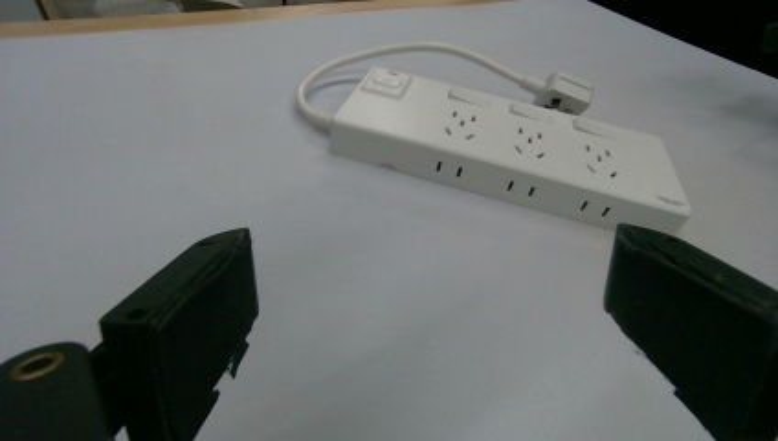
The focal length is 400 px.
> what is distance of the power strip located at column 577, row 168 to the camera
Tell me briefly.
9.3 inches.
> From end to end, how long is the power strip located at column 577, row 168? Answer in a sentence.
My estimate is 8.3 inches.
> Length of the straight line joining the plug located at column 566, row 94 and the power strip located at column 577, row 168? Tell me briefly.
Roughly 3.5 inches in a straight line.
> Range to the plug located at column 566, row 94? Tell me briefly.
Approximately 11.7 inches.
